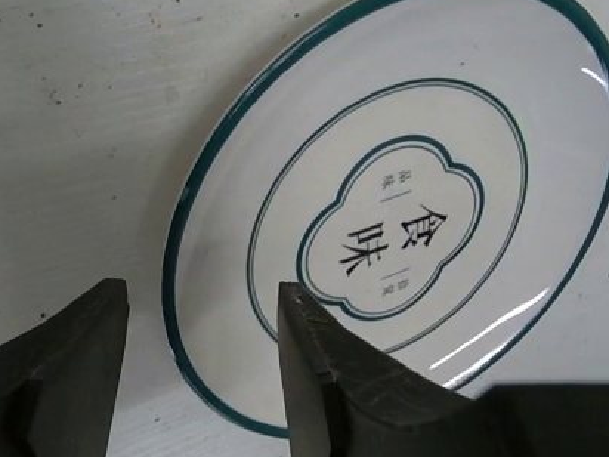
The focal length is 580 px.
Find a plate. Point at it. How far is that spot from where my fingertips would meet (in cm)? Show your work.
Where the fingertips would meet: pixel (200, 294), depth ≈ 14.9 cm
Plate: pixel (414, 164), depth ≈ 20.6 cm
Ahead = object depth - fingertip depth = 20.6 - 14.9 = 5.7 cm
Right of the fingertips ≈ 7.4 cm
Down from the fingertips ≈ -4.0 cm
Distance = sqrt(ahead^2 + right^2 + down^2) = sqrt(5.7^2 + 7.4^2 + (-4.0)^2) = 10.2 cm
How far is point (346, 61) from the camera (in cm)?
17.6
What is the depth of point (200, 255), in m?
0.193
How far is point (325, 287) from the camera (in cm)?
22.1
